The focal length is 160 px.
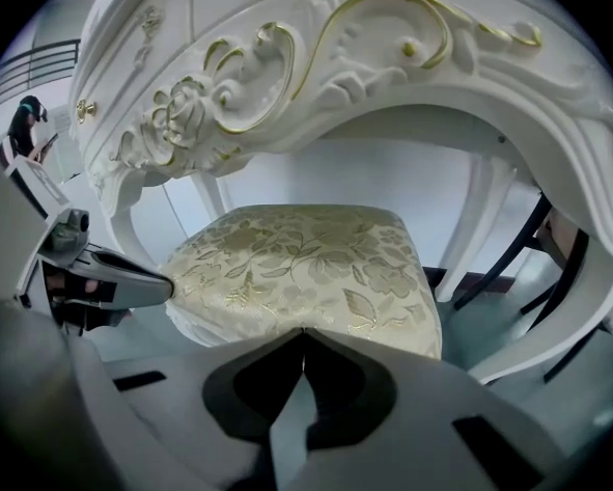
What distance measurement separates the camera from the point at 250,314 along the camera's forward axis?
4.65 inches

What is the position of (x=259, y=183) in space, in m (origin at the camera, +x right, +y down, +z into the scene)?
(-0.175, -0.236, 0.558)

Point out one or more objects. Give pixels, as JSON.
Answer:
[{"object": "white carved dressing table", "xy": [279, 75]}]

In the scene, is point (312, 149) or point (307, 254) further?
point (312, 149)

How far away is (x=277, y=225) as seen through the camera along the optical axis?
0.657 ft

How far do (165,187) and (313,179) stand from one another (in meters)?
0.91

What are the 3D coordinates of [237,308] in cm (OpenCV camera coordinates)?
(-5.9, 5.4, 12.1)

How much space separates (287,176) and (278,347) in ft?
1.74

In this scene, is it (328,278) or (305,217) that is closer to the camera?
(328,278)

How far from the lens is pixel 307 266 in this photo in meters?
0.14

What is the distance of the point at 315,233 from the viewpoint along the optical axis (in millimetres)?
173

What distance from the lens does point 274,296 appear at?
124mm

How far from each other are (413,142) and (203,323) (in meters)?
0.57

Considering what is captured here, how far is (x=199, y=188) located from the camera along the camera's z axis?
511 millimetres

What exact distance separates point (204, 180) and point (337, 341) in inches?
25.23

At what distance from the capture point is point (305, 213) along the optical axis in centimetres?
21.9

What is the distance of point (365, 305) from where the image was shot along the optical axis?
0.11m

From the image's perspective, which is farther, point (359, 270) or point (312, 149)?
point (312, 149)
